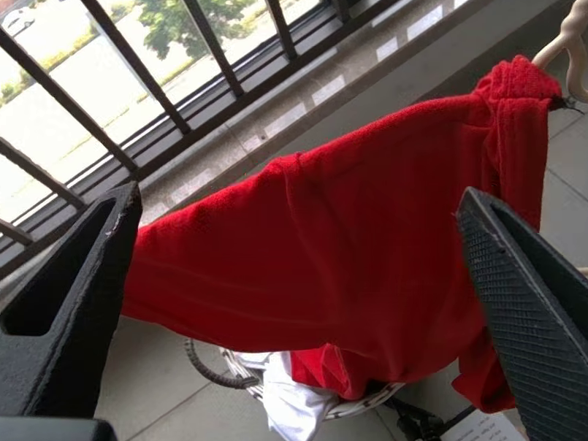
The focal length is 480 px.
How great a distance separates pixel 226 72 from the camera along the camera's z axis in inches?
34.47

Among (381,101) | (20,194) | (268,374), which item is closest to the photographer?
(268,374)

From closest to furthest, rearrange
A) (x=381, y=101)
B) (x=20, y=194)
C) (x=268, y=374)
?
(x=268, y=374) < (x=20, y=194) < (x=381, y=101)

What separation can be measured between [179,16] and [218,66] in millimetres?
142

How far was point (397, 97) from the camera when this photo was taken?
42.82 inches

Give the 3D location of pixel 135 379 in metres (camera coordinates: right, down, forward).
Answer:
(-0.374, 0.373, 1.085)

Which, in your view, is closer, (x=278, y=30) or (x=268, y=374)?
(x=268, y=374)

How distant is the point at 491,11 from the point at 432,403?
32.39 inches

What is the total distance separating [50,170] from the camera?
2.846 ft

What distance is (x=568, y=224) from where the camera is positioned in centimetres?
100.3

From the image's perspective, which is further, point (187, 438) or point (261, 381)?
point (187, 438)

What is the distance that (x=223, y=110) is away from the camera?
92.5cm

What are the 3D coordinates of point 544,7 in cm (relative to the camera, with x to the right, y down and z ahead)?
(58.8, -50.3, 116.0)

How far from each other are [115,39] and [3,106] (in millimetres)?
212

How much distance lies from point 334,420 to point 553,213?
2.039 feet

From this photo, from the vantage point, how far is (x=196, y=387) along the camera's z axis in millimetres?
1042

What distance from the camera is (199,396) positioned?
103.3 centimetres

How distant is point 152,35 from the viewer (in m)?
0.777

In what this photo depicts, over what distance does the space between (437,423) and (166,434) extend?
607 millimetres

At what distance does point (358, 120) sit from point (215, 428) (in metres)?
0.734

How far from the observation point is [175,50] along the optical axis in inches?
32.66

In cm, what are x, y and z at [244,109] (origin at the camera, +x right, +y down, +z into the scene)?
(-10.6, -23.1, 98.9)

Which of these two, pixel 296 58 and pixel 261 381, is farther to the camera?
pixel 296 58
